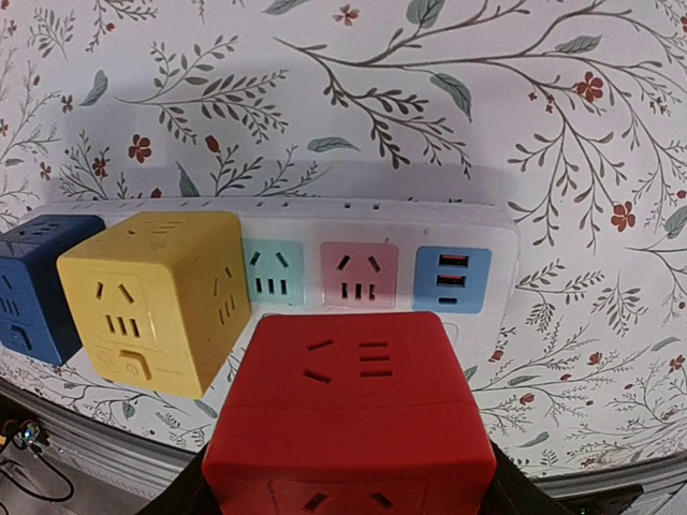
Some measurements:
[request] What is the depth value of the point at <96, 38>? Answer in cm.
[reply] About 15.3 cm from the camera.
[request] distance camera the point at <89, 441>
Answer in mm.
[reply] I'd estimate 340 mm.
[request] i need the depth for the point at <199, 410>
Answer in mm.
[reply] Close to 267 mm.
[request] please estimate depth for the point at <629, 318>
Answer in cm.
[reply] Depth: 19.2 cm.
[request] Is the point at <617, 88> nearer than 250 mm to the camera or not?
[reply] yes
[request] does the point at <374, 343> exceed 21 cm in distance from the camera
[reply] no
